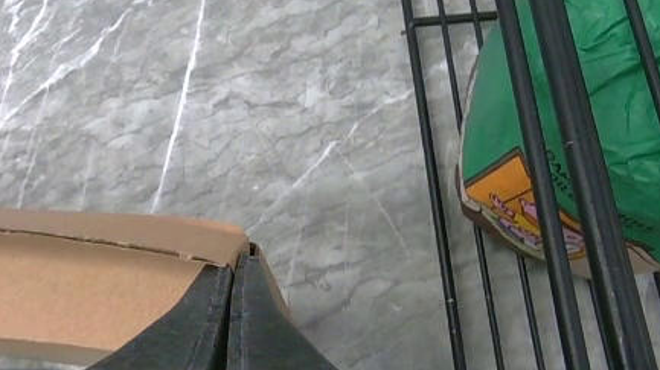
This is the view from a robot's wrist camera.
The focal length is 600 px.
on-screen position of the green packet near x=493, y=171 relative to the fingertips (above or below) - above
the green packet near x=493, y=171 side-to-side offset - 3.6 inches right
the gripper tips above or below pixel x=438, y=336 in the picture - above
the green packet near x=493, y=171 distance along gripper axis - 2.6 inches
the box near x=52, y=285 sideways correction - 1.9 inches left
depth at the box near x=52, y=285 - 6.2 inches
